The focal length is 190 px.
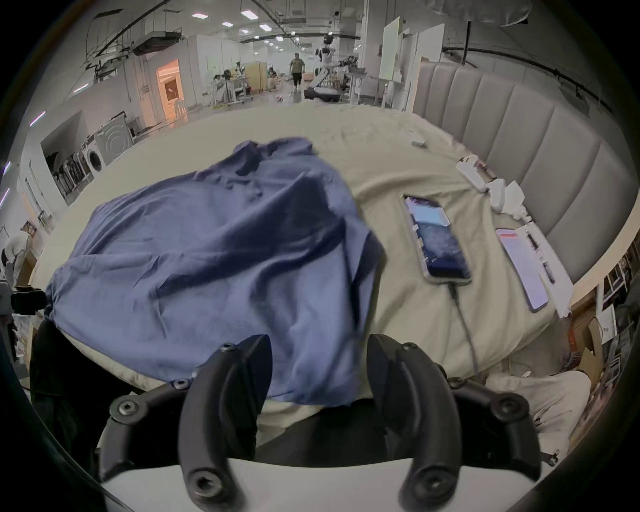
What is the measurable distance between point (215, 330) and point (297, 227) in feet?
0.47

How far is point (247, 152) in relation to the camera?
0.30 meters

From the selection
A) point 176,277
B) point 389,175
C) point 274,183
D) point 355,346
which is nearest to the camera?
point 355,346

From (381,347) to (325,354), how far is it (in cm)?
4.1

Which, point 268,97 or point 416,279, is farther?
point 268,97

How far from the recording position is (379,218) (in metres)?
0.24

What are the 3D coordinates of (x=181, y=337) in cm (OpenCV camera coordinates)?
(-15.9, 9.3, 16.6)

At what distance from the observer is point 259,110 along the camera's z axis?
676 millimetres

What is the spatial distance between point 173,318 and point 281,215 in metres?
0.18

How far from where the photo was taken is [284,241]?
7.50 inches

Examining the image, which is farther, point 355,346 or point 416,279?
point 416,279

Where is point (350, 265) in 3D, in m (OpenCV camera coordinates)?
(0.028, 0.009, 0.175)

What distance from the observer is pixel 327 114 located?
1.939 ft

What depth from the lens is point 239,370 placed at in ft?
0.26

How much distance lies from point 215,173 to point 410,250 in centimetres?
33.3

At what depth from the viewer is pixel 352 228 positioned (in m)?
0.19

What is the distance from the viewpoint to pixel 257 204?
0.784ft

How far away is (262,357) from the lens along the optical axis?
10.8 cm

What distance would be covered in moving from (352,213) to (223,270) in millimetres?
154

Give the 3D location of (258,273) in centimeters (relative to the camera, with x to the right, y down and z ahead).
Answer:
(-5.8, 1.7, 17.0)

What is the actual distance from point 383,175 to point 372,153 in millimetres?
99

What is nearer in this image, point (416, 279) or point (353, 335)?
point (353, 335)

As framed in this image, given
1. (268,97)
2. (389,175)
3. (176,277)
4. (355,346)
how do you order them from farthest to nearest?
(268,97), (389,175), (176,277), (355,346)
